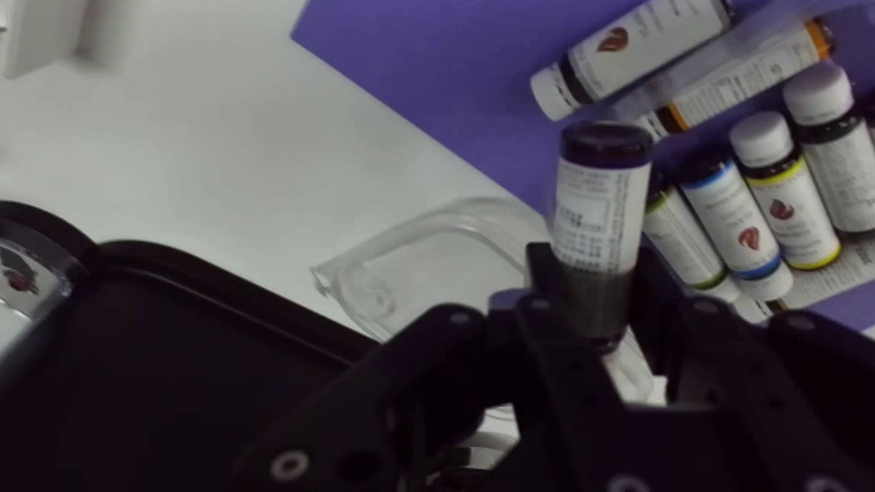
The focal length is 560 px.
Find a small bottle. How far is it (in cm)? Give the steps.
Location: (602, 210)
Edges: (551, 227), (641, 239)
Size in the image = √((641 − 551)² + (239 − 227)²) = 91 px
Real size ≈ 2.5 cm
Depth = focal length × real size / size in the image = 560 × 2.5 / 91 = 15.4 cm
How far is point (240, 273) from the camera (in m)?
0.345
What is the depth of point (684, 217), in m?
0.258
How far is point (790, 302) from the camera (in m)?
0.272
